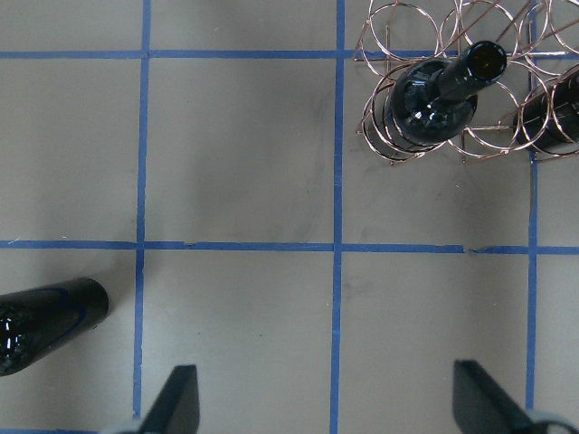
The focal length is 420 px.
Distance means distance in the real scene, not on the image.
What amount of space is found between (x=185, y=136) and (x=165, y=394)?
0.43m

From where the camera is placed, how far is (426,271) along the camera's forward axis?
1.674ft

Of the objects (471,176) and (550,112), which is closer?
(550,112)

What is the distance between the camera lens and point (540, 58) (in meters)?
0.51

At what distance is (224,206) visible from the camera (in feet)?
1.69

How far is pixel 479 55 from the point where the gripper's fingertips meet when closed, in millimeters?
215

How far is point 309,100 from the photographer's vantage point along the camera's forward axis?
0.51 metres

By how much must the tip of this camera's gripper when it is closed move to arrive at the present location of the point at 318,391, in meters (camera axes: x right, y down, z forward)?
(0.019, 0.158, 0.353)

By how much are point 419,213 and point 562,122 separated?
176 millimetres

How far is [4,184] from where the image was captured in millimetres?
523

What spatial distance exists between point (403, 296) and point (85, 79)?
18.76 inches

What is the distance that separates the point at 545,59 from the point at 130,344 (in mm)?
620

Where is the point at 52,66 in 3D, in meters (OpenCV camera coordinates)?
(-0.304, -0.186, 0.521)

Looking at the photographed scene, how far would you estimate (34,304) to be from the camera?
15.49 inches

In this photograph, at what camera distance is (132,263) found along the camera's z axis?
519mm

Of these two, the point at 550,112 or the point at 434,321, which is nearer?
the point at 550,112

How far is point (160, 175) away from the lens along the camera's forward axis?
51.8 centimetres

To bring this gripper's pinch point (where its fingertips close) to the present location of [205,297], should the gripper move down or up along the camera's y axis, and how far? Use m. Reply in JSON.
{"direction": "down", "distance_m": 0.043}

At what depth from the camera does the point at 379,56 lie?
1.682ft

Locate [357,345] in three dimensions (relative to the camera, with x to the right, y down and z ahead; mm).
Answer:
(77, 161, 512)

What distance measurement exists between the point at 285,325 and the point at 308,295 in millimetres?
47

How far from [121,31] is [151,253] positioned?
0.28 meters

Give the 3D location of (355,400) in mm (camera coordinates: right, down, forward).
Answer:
(75, 229, 511)

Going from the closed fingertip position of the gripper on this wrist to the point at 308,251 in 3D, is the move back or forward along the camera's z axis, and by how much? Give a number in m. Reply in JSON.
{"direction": "forward", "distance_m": 0.354}
